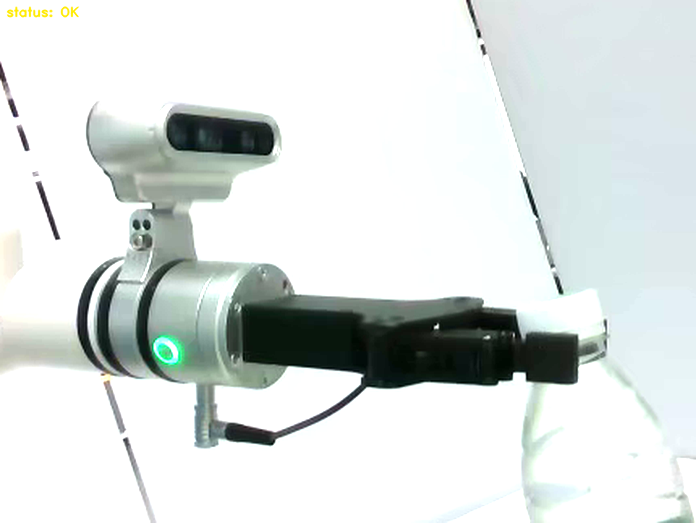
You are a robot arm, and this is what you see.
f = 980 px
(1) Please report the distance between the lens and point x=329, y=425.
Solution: ~85.1cm
